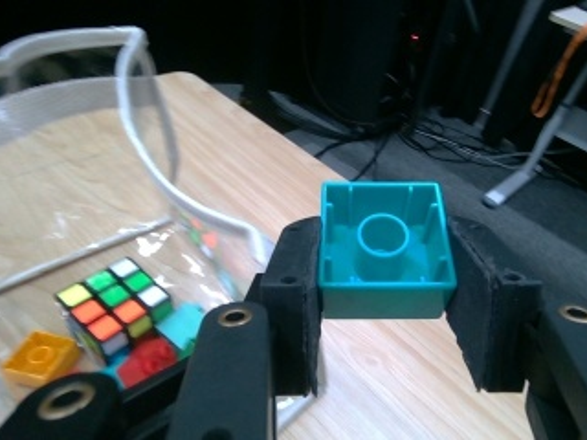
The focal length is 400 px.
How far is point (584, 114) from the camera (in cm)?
168.0
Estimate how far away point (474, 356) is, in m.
0.077
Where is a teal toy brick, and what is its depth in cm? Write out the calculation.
Position in the image: (386, 272)
Edge pixels: (387, 182), (387, 318)
Apparent size = 318 - 182 = 136 px
Physical size ≈ 3.1 cm
Depth = focal length × physical size / apparent size = 400 × 3.1 / 136 = 9.1 cm
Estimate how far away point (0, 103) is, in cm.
24.9
